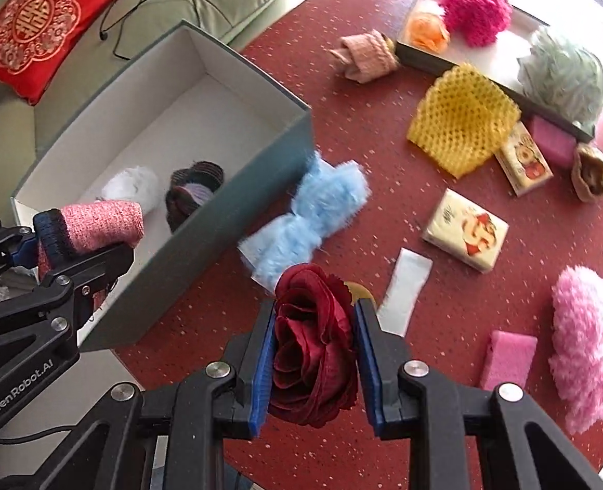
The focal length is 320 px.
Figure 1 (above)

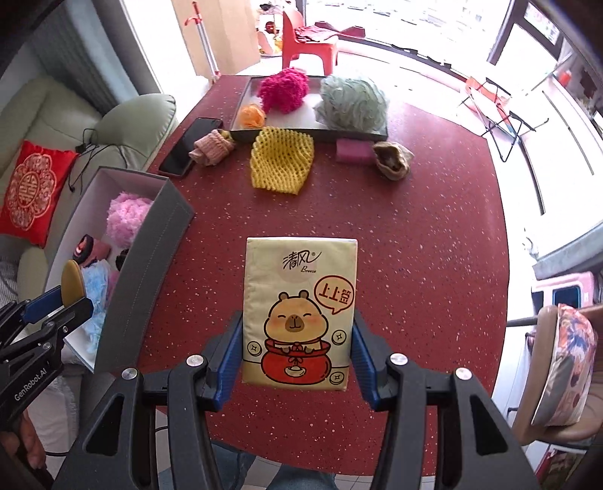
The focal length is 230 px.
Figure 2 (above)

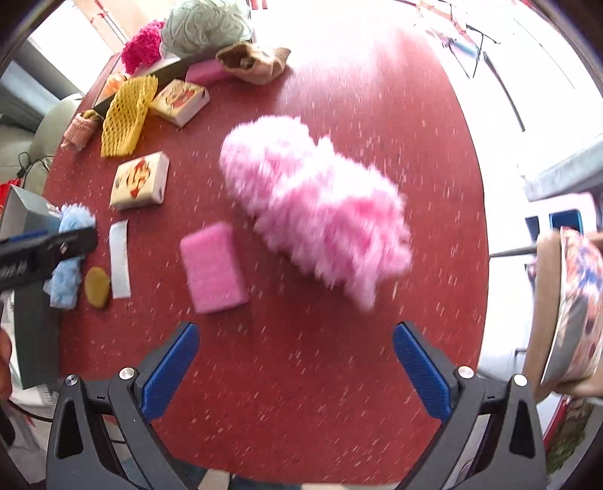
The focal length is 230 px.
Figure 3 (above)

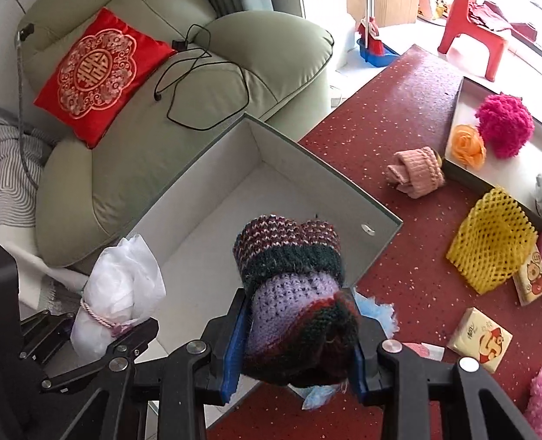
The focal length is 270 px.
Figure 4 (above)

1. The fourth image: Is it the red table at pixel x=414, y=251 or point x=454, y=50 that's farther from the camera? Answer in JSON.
{"value": "point x=454, y=50"}
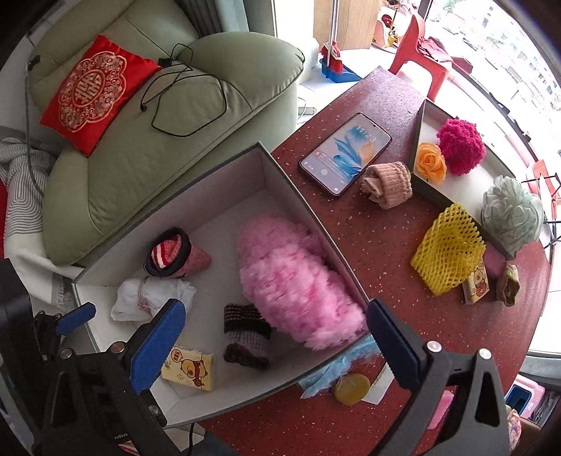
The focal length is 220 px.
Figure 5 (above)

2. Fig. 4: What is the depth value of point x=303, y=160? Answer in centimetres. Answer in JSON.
{"value_cm": 26.4}
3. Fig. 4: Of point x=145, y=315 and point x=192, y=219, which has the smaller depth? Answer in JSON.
{"value": "point x=145, y=315"}
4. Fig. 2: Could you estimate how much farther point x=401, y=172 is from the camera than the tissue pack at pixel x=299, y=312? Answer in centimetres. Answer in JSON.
{"value_cm": 21.4}
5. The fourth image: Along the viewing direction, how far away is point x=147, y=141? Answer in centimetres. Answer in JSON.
{"value_cm": 56.7}
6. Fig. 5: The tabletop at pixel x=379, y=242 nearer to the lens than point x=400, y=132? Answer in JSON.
{"value": true}
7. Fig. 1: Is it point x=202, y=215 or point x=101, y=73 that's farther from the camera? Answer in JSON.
{"value": "point x=101, y=73"}
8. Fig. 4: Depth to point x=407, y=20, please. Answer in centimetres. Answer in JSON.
{"value_cm": 122.0}
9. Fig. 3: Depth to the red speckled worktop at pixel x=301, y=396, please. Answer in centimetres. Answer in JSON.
{"value_cm": 18.9}
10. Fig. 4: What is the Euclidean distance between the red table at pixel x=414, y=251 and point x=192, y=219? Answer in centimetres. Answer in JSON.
{"value_cm": 27.8}
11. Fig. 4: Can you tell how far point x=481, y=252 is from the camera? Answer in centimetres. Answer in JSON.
{"value_cm": 25.1}
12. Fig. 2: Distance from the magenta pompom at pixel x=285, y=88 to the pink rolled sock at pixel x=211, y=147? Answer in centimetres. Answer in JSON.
{"value_cm": 18.2}
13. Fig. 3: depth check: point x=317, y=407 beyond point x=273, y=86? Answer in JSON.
{"value": false}
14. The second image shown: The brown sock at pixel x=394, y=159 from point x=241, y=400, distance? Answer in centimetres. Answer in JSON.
{"value_cm": 42.2}
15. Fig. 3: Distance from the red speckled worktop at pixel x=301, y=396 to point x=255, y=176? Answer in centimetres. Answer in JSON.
{"value_cm": 19.0}
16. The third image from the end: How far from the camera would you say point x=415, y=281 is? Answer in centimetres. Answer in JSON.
{"value_cm": 19.5}
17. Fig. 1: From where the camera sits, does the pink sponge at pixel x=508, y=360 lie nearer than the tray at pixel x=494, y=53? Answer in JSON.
{"value": true}
